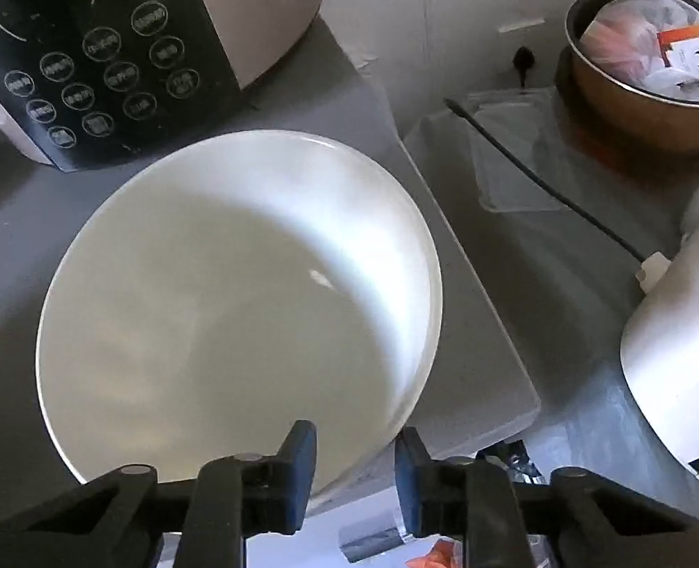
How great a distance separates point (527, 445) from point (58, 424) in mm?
481

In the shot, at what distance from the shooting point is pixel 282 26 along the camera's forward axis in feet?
0.933

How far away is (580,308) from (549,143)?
0.210m

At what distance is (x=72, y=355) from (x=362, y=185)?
11.8cm

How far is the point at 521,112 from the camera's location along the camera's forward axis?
598 mm

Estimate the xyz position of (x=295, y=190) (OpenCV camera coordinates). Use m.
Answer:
(-0.020, -0.034, 0.187)

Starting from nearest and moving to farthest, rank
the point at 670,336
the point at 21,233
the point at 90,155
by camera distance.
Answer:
the point at 90,155
the point at 21,233
the point at 670,336

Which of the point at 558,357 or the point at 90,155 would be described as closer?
the point at 90,155

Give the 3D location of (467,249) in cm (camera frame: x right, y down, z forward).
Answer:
(12.4, -3.7, 53.5)

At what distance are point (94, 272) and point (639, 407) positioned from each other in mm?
467

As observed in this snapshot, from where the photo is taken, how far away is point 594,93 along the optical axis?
0.497m

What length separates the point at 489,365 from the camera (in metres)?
0.223

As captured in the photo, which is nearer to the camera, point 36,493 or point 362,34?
point 36,493

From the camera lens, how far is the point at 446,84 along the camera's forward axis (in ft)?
2.434

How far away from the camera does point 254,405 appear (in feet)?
0.632

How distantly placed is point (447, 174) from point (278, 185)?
1.380 ft

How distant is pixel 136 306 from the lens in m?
0.191

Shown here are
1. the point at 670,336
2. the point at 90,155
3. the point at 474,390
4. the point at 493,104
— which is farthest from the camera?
the point at 493,104

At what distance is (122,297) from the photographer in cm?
18.7

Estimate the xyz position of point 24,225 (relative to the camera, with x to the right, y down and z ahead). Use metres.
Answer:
(-0.233, -0.044, 0.319)

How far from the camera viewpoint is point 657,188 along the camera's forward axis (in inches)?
20.40

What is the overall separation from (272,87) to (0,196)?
0.234 m

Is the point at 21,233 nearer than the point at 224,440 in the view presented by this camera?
No
